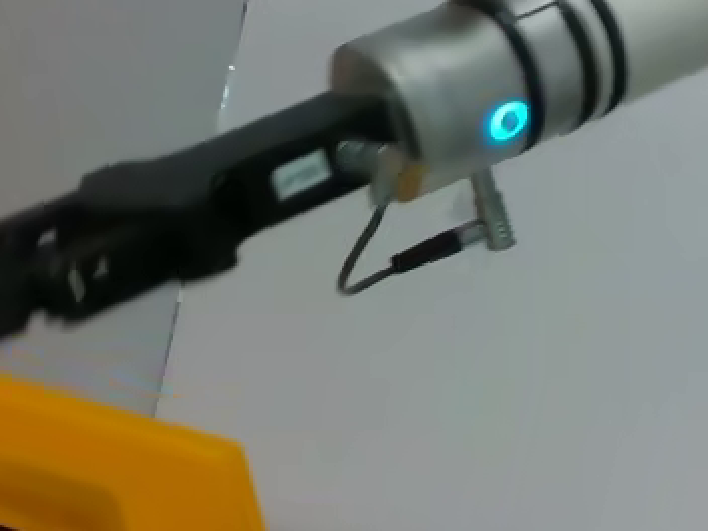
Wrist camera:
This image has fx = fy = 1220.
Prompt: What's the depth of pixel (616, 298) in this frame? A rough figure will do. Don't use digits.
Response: eighty-three centimetres

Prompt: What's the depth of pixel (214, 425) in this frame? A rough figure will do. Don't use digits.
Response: eighty-nine centimetres

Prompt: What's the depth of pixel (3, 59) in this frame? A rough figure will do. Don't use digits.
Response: sixty-four centimetres

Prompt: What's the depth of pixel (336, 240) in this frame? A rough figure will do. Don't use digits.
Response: eighty-eight centimetres

